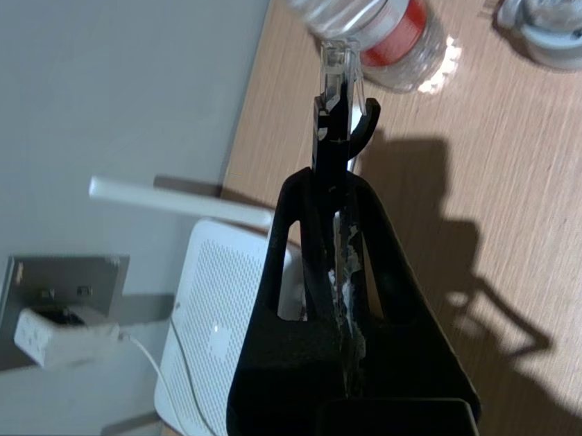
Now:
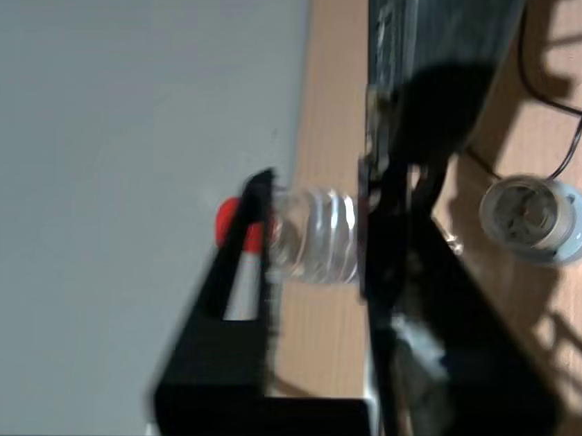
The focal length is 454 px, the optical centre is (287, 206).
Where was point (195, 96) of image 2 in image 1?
out of view
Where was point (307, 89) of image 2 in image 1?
out of view
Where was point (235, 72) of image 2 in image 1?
out of view
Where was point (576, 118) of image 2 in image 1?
out of view
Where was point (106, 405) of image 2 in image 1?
[36, 163]
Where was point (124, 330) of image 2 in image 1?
[64, 81]
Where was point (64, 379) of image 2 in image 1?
out of view
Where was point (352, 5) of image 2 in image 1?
out of view
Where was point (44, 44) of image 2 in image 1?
out of view
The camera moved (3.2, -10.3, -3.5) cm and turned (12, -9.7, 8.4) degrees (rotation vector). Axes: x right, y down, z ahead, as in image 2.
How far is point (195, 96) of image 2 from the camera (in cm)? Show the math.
Same point in image 1: out of view, so can't triangulate
Estimated depth ≈ 42.5 cm
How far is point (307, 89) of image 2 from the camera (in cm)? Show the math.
Same point in image 1: out of view, so can't triangulate
Estimated depth ≈ 52.0 cm
